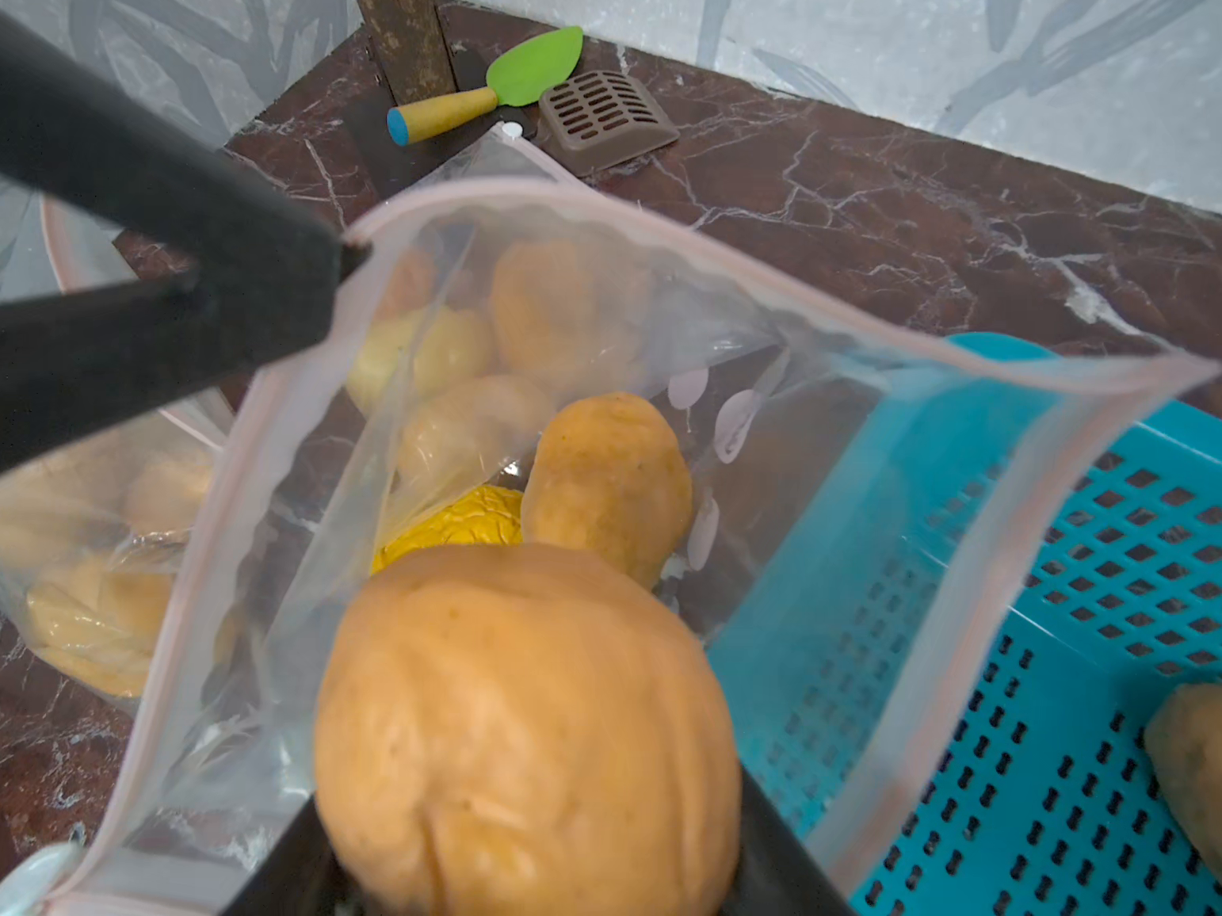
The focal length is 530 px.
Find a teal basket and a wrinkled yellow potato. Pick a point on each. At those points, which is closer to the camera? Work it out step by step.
Teal basket: pixel (1165, 593), depth: about 20.9 cm
Wrinkled yellow potato: pixel (526, 759), depth: about 5.4 cm
Depths: 5.4 < 20.9
Closer: wrinkled yellow potato
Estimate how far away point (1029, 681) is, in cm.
24.4
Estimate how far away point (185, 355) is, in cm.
6.4
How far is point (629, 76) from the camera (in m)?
0.457
